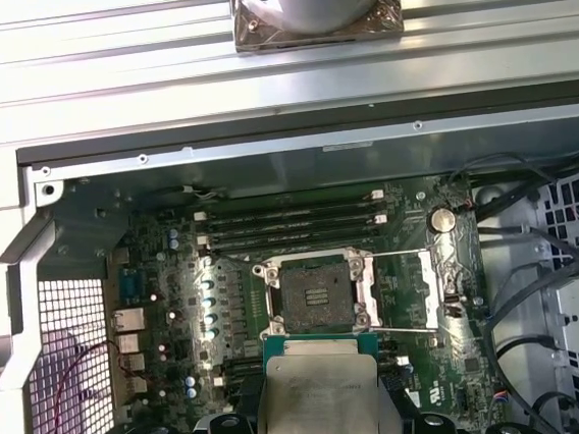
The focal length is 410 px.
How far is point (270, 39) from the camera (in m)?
0.375
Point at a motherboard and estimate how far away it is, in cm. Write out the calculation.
Position in the image: (219, 273)
Opposite edges: (112, 320), (486, 303)
Apparent size = sqrt((486 - 112)**2 + (320 - 303)**2) = 374 px
True size ~ 30.3 cm
Depth = focal length * true size / apparent size = 410 * 30.3 / 374 = 33.2 cm
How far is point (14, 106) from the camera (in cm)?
37.7
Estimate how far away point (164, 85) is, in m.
0.383
